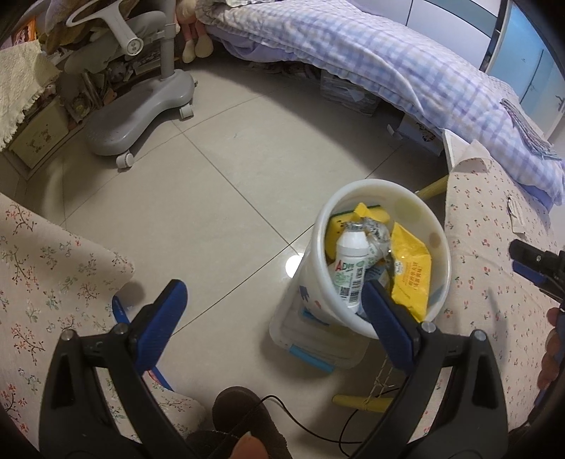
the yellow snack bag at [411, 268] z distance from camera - 21.0 centimetres
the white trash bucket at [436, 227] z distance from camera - 22.3 centimetres
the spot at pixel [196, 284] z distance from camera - 48.0 centimetres
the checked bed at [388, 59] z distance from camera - 41.2 centimetres
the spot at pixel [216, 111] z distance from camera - 79.2 centimetres
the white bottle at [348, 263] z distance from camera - 22.1 centimetres
